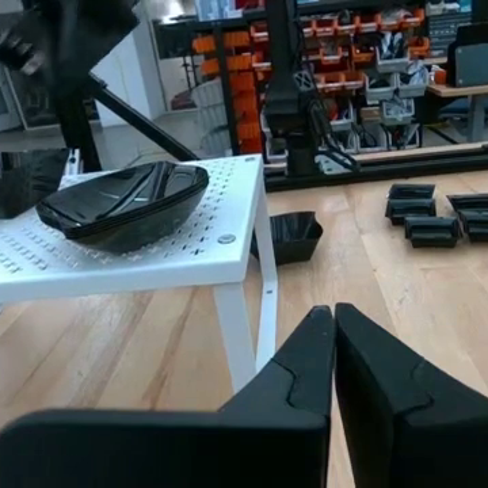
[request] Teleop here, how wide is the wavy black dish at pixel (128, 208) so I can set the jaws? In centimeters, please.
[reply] 7.7
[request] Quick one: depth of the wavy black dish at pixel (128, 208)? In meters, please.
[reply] 0.212
